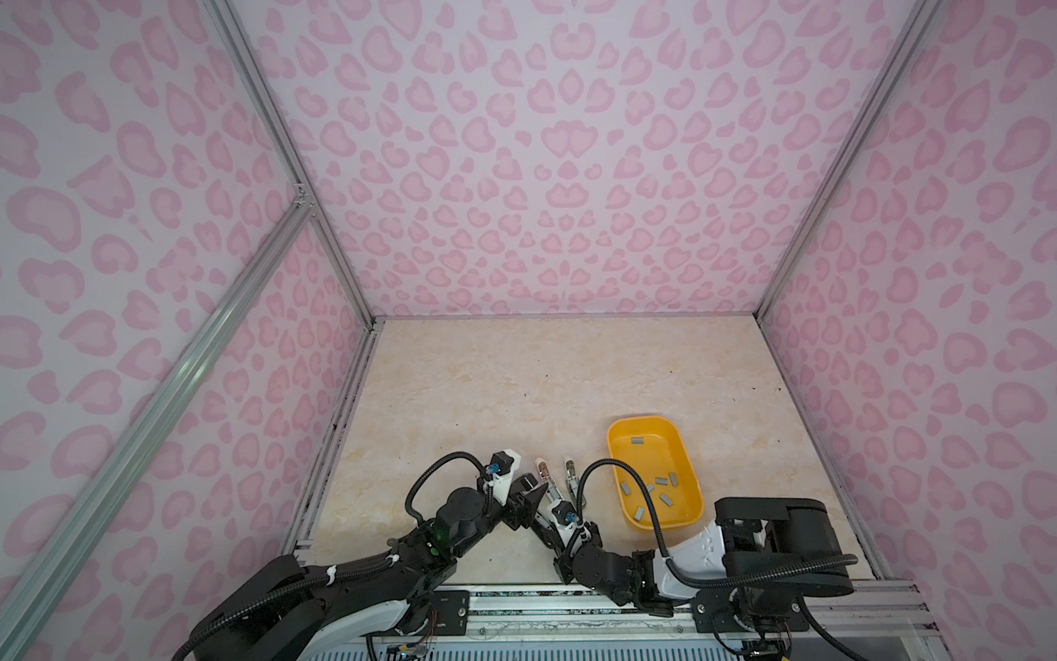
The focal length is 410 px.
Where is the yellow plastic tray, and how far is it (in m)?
(654, 447), 0.962 m
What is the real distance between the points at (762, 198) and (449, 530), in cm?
99.5
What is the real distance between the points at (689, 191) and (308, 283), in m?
0.935
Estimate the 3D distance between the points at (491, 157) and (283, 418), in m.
0.731
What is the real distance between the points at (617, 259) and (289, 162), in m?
0.797
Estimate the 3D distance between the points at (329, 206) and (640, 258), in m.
0.796
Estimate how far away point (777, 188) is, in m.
0.968
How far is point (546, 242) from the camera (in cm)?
108.0
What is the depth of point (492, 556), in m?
0.820
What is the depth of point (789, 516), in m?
0.479
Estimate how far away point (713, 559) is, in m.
0.494
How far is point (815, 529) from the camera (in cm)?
46.5
